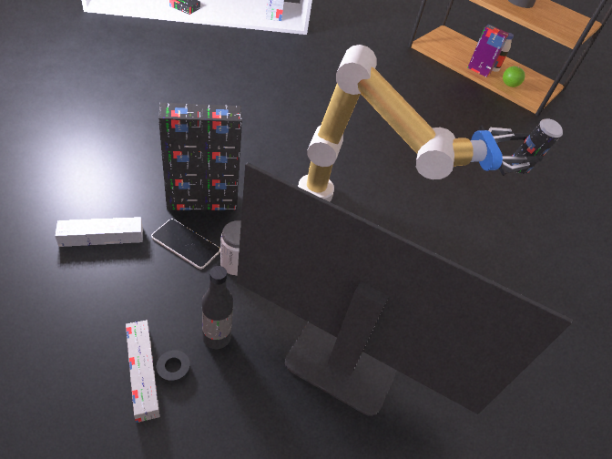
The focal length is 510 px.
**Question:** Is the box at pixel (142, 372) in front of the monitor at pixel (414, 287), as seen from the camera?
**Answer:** no

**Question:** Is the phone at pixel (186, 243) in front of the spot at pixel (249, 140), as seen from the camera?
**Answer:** yes

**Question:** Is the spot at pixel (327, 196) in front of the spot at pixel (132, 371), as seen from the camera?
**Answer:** no

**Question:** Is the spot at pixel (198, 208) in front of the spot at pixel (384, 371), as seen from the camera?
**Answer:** no

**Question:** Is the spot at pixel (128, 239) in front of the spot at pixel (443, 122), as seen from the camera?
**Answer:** yes

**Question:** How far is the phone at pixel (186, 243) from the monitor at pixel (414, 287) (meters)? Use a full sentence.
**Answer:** The estimated distance from the monitor at pixel (414, 287) to the phone at pixel (186, 243) is 0.62 meters.

